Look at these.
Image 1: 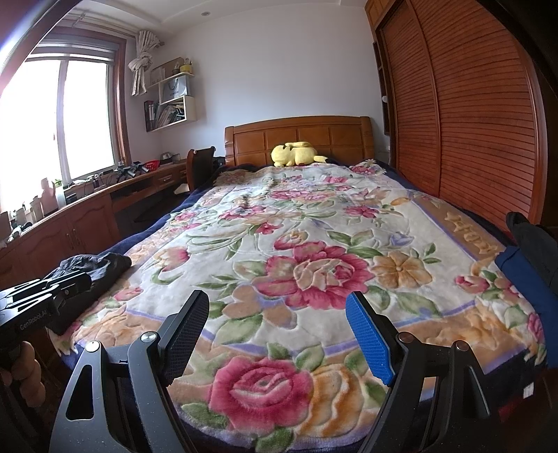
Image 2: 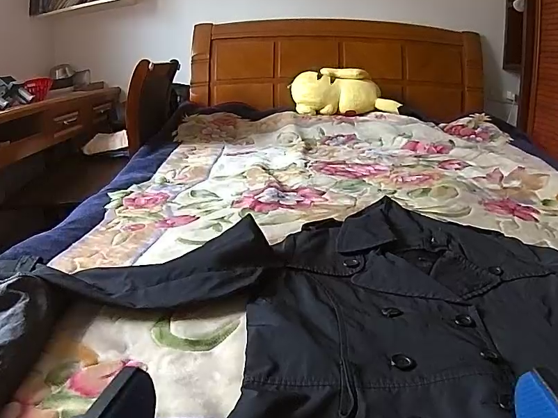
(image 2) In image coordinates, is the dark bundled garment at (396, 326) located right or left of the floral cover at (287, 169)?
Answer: right
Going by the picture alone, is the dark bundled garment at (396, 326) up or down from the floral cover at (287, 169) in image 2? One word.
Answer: down
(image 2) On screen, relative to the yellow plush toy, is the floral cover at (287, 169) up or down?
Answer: down
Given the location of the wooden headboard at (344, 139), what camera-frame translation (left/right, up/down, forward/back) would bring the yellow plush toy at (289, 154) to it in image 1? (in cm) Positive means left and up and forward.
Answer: [-50.1, +22.3, +9.9]
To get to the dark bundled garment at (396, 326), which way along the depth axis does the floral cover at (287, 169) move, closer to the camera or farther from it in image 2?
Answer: closer
